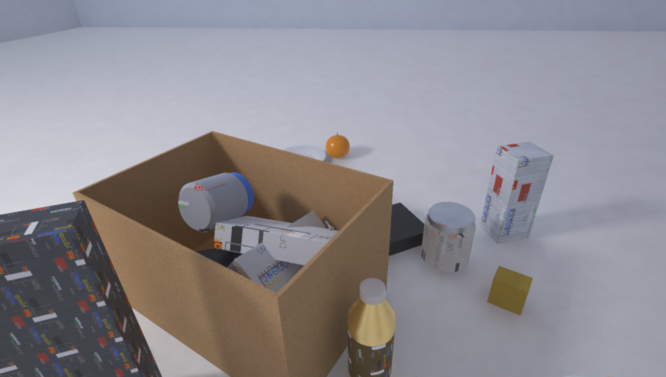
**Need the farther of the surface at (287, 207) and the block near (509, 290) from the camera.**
It's the surface at (287, 207).

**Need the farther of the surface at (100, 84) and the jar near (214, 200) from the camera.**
It's the surface at (100, 84).

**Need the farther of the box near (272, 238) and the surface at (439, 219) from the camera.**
It's the surface at (439, 219).

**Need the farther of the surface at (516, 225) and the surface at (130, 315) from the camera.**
It's the surface at (516, 225).

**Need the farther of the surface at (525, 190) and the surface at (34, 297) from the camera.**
It's the surface at (525, 190).

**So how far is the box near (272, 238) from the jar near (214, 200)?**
I'd say 103 millimetres.

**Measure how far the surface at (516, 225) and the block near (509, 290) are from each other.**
They're about 190 millimetres apart.

